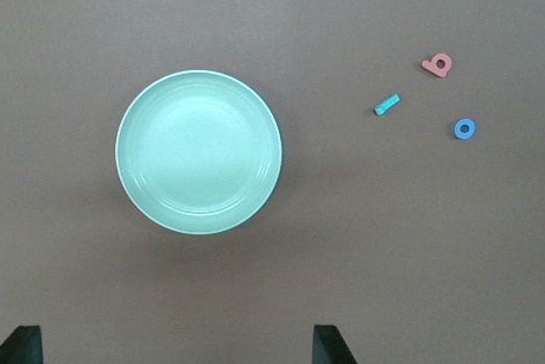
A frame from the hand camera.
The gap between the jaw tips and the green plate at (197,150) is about 0.407 meters.
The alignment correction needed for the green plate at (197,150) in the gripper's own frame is 0.003 meters to the left and 0.041 meters up.
